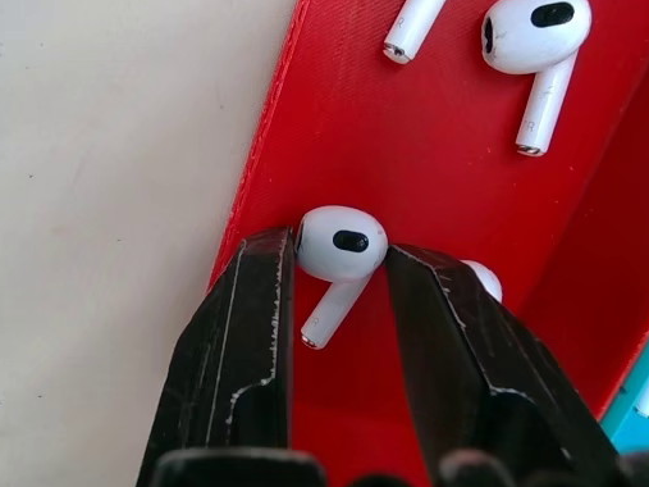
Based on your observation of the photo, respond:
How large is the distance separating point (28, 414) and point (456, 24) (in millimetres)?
124

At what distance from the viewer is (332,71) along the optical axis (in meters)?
0.094

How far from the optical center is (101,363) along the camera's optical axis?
0.367 feet

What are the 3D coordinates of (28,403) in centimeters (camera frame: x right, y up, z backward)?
(-6.7, -3.6, -11.3)

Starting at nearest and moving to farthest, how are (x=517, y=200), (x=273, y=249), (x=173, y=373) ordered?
(x=173, y=373) < (x=273, y=249) < (x=517, y=200)

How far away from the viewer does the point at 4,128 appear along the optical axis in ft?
0.307

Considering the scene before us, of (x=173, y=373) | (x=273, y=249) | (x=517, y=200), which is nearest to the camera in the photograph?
(x=173, y=373)

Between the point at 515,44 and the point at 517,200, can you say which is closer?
the point at 515,44

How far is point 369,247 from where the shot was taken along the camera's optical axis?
91 mm

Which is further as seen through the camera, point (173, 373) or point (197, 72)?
point (197, 72)

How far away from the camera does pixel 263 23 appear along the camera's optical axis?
92 mm

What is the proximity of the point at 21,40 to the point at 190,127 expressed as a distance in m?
0.034

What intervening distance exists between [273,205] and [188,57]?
33mm

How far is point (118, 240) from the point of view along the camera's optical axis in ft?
0.339

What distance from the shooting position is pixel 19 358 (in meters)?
0.110

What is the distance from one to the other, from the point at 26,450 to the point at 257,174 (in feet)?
0.283

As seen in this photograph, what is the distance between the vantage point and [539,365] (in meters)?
0.066

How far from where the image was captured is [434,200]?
4.13 inches

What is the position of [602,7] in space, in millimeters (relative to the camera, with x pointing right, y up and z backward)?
(52, 45, -95)

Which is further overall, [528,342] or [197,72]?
[197,72]

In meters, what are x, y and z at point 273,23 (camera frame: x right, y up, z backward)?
(-0.010, 0.041, -0.092)

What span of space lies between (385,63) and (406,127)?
0.013 metres

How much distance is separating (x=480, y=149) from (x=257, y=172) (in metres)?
0.045
